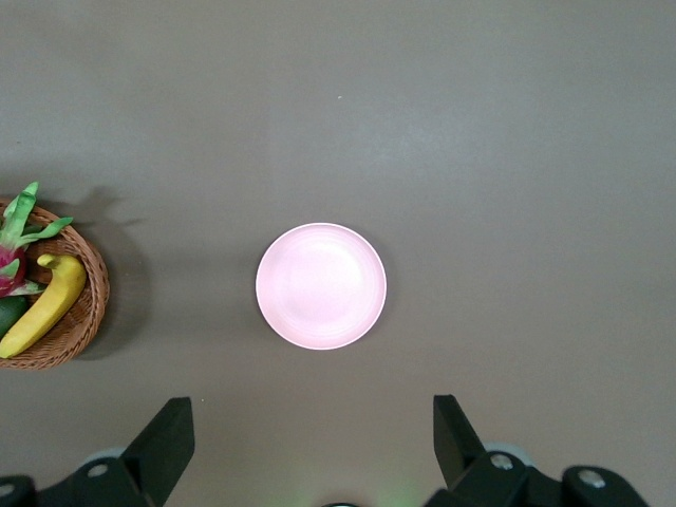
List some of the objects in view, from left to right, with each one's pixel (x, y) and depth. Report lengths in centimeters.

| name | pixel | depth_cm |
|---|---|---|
| green avocado | [12, 307] | 58.8 |
| red dragon fruit | [16, 235] | 53.7 |
| yellow banana | [69, 276] | 56.9 |
| brown wicker basket | [71, 335] | 61.9 |
| pink plate | [319, 285] | 63.4 |

